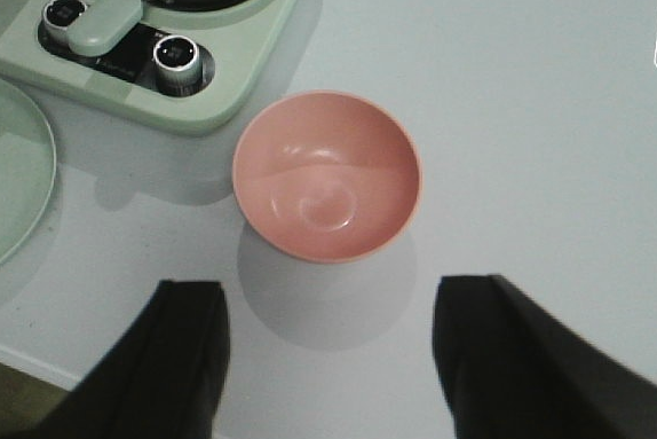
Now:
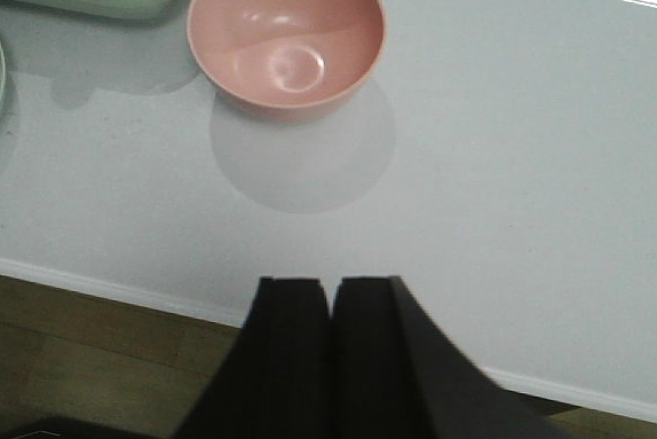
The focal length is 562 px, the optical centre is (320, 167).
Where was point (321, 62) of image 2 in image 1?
[352, 199]
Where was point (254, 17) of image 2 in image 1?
[294, 150]
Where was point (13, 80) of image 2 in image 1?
[60, 173]
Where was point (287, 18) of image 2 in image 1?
[326, 153]
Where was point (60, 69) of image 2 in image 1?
[106, 168]
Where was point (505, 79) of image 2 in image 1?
[526, 236]
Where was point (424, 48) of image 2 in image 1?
[452, 193]
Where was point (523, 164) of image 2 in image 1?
hidden
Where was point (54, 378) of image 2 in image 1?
[45, 390]
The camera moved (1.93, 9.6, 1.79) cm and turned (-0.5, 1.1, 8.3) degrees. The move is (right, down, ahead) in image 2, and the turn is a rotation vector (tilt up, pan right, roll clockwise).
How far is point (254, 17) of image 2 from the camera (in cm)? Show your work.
In image 1: (294, 150)
Lens distortion: small
With the camera's turn undone = (294, 150) rotated by (0.5, -1.1, -8.3) degrees = (281, 150)
Shift in y = 150 - 17 = 133 px
Pixels from centre = 150 - 167 = -17 px
Depth = (focal length * move down - pixels from centre * move ahead) / shift = (562 * 9.6 - (-17) * 1.79) / 133 = (5395.2 - (-30.43)) / 133 = 5425.63 / 133 = 40.8 cm
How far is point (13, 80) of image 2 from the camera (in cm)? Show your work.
In image 1: (60, 173)
Lens distortion: small
With the camera's turn undone = (60, 173) rotated by (0.5, -1.1, -8.3) degrees = (50, 207)
Shift in y = 207 - 80 = 127 px
Pixels from centre = 207 - 167 = 40 px
Depth = (focal length * move down - pixels from centre * move ahead) / shift = (562 * 9.6 - 40 * 1.79) / 127 = (5395.2 - 71.6) / 127 = 5323.6 / 127 = 41.9 cm
